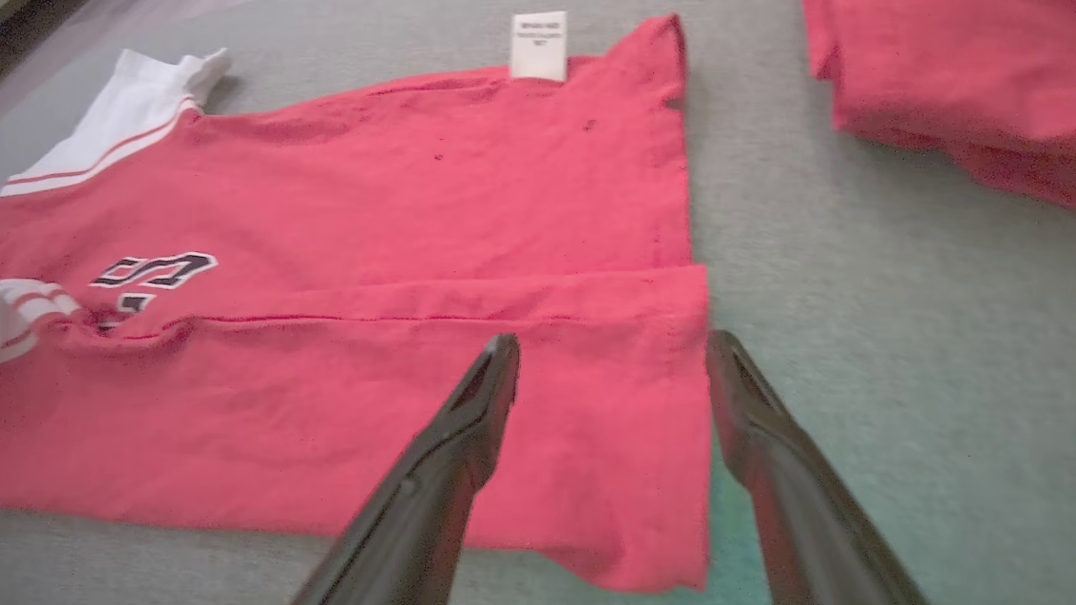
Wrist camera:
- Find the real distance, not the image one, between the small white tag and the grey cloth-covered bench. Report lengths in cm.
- 20.2 cm
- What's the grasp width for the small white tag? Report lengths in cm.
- 2.8 cm
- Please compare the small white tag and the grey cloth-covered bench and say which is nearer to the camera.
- the grey cloth-covered bench
